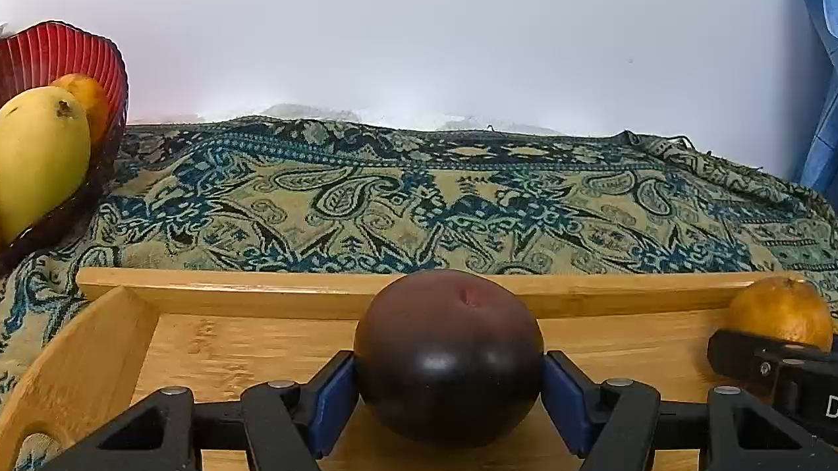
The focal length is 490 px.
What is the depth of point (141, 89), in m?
0.416
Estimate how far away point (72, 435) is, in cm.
12.3
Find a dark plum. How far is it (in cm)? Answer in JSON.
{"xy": [449, 360], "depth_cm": 12.8}
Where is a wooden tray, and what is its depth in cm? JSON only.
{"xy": [245, 346], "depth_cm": 18.4}
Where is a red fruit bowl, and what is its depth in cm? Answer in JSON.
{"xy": [60, 56], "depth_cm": 27.3}
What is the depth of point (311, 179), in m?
0.322
